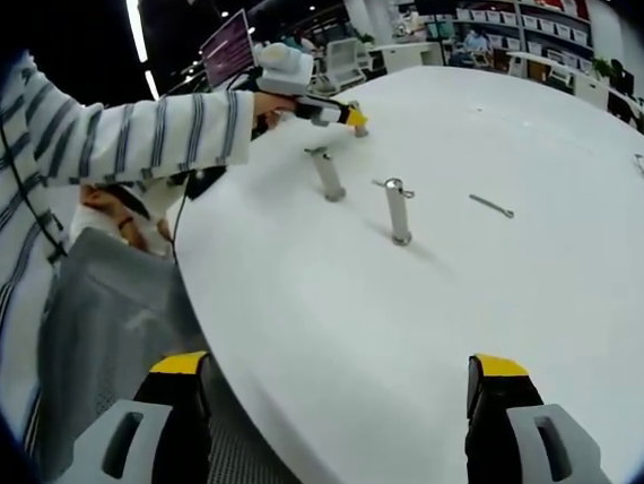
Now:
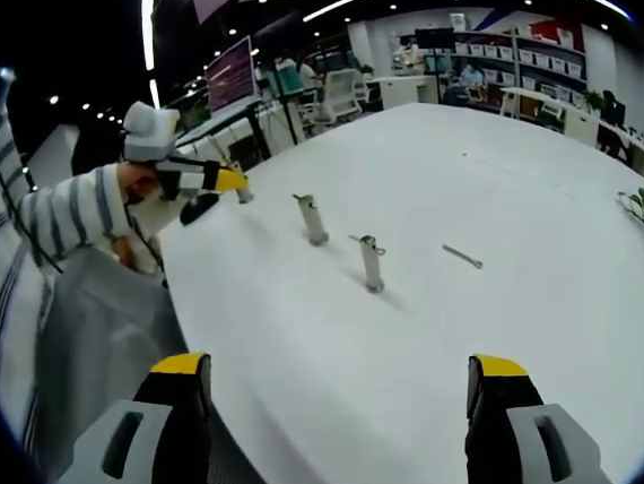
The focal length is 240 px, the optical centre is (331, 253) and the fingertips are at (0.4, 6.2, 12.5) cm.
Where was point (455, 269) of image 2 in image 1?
[485, 219]
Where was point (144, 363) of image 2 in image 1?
[155, 350]
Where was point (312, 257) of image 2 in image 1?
[329, 213]
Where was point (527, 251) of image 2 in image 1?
[555, 203]
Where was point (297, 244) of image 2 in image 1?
[312, 201]
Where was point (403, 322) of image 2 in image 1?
[437, 277]
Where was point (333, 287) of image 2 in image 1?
[355, 242]
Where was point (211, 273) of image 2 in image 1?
[222, 241]
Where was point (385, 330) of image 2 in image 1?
[417, 287]
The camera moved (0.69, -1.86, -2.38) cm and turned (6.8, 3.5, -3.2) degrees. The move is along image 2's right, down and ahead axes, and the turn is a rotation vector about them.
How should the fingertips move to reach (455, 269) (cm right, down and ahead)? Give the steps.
Same point in image 1: (485, 219)
Lens distortion: too large to triangulate
Depth by eye: about 23.2 cm
Right of the camera: about 13.2 cm
Down from the camera: about 1.7 cm
Offset = (right, down, depth) - fingertips = (13.2, 1.7, 23.2) - (0.4, 6.2, 12.5) = (12.8, -4.5, 10.7) cm
Between the fingers? no
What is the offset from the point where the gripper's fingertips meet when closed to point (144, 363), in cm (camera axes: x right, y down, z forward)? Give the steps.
Same point in image 1: (155, 350)
Lens distortion: too large to triangulate
Depth by eye: about 19.1 cm
Right of the camera: about -21.7 cm
Down from the camera: about 12.7 cm
Offset = (right, down, depth) - fingertips = (-21.7, 12.7, 19.1) - (0.4, 6.2, 12.5) = (-22.1, 6.5, 6.6) cm
Between the fingers? no
